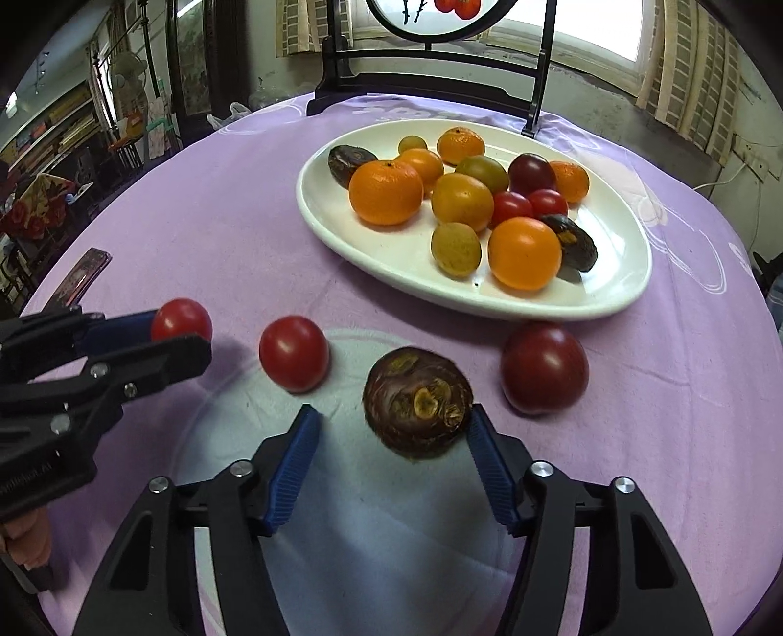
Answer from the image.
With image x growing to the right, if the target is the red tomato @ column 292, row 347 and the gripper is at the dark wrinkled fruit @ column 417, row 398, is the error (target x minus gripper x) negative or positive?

Negative.

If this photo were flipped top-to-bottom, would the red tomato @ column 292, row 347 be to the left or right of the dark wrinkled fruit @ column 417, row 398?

Left.

